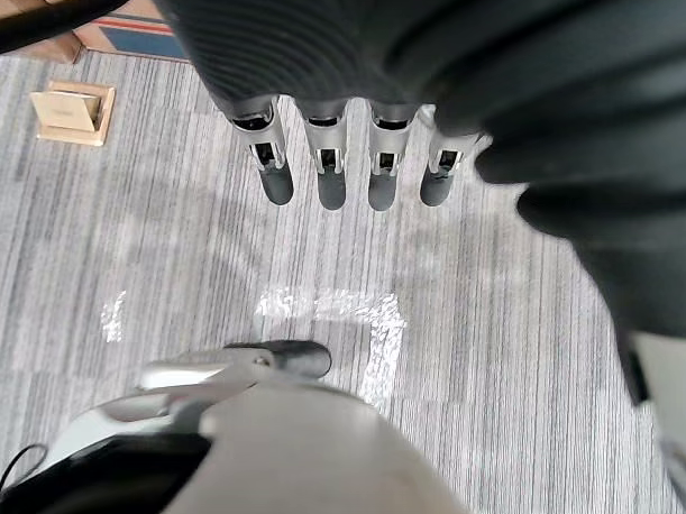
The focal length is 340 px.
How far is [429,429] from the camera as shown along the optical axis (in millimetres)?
576

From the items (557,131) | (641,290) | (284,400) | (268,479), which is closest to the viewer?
(557,131)

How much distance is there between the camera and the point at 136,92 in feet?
2.010

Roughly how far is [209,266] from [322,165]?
18.92 inches

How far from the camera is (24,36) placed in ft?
0.338

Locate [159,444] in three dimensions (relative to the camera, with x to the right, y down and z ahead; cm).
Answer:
(-7.1, 7.3, 13.3)

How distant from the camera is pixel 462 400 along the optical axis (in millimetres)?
587

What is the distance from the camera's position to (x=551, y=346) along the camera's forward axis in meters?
0.615

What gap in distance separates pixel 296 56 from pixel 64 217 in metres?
0.683

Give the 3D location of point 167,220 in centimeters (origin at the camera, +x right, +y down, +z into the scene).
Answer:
(-29.7, -6.2, 59.0)

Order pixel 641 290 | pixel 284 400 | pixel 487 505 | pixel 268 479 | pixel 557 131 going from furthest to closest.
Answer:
pixel 487 505 > pixel 284 400 > pixel 268 479 > pixel 641 290 > pixel 557 131

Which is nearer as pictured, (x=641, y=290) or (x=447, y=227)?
(x=641, y=290)

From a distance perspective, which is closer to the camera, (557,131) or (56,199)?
(557,131)

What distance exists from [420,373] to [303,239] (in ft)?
1.018

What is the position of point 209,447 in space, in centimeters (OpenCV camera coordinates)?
(-5.0, 7.1, 12.7)

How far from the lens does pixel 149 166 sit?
1.964ft

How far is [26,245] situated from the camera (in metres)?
0.569

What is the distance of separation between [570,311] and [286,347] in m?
0.528

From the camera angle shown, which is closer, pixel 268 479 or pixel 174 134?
pixel 268 479

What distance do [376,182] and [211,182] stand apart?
505 mm

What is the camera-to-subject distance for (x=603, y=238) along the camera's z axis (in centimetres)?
6.9

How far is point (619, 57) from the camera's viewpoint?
0.133 feet

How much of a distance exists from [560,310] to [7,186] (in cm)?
99.0
